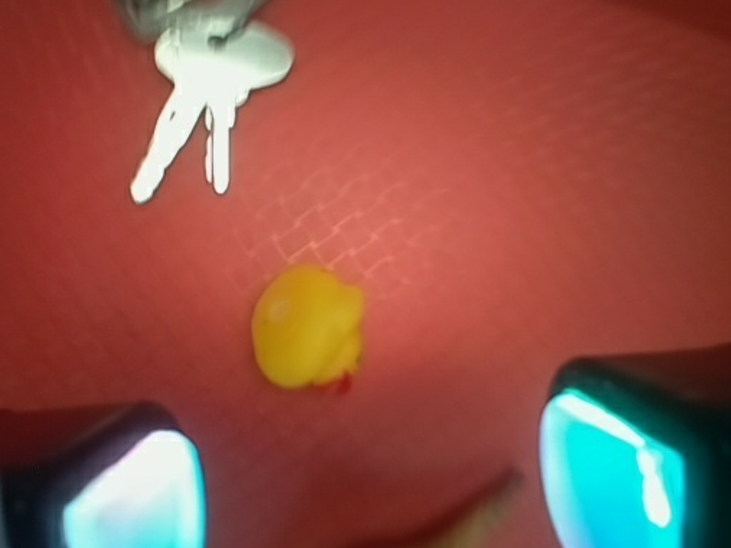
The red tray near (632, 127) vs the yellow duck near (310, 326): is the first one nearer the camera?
No
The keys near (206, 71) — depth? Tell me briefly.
Roughly 14.0 cm.
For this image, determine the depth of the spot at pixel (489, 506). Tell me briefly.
It's roughly 14.5 cm from the lens.
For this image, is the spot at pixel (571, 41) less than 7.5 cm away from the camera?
No
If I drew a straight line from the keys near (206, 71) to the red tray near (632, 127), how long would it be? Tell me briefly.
I'd say 14.2 cm.
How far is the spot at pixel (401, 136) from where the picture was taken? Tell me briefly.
Somewhere near 14.8 cm.
